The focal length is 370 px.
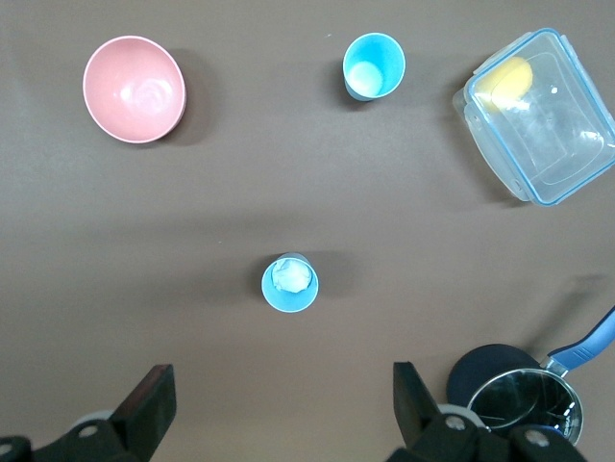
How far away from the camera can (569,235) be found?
0.566 metres

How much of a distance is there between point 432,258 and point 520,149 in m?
0.194

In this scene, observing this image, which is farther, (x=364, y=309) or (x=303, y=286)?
(x=364, y=309)

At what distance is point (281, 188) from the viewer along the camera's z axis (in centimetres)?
55.6

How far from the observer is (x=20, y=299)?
587mm

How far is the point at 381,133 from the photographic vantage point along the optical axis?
1.773 ft

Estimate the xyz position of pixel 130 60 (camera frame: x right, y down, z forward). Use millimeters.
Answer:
(-248, -238, 509)

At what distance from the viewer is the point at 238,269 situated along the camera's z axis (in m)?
0.579

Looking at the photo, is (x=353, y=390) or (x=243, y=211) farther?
(x=353, y=390)

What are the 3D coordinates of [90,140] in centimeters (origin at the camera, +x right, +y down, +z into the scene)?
(-32.3, -13.6, 54.4)

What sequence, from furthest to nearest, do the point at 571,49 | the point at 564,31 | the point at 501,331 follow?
the point at 501,331, the point at 564,31, the point at 571,49

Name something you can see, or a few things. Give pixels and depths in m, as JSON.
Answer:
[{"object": "whitish cup", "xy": [289, 285], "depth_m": 0.553}]

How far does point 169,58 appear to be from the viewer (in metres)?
0.490

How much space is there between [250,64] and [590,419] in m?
0.787

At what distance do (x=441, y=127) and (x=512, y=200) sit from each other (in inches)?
6.14

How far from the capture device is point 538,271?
22.69 inches

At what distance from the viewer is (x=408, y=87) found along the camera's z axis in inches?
20.82

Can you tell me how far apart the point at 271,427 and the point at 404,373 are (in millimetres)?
574
